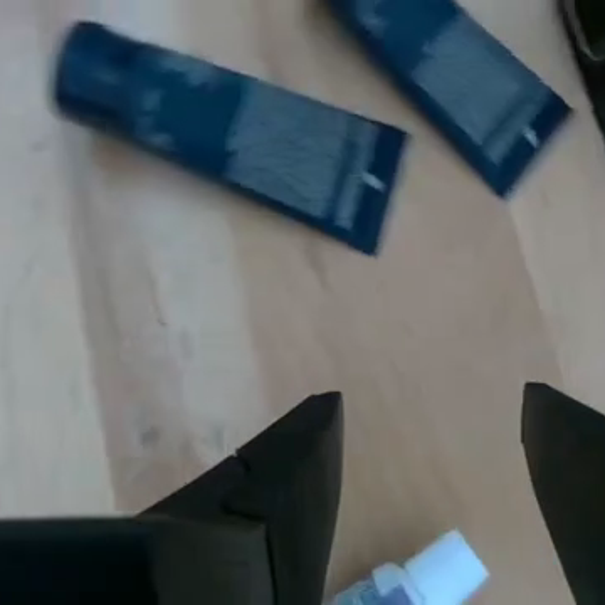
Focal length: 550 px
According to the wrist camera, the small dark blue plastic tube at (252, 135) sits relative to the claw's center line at 4.9 cm up.
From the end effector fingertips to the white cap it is 5.7 cm.
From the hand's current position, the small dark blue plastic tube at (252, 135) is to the left.
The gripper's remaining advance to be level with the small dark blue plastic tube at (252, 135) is 6.8 cm.
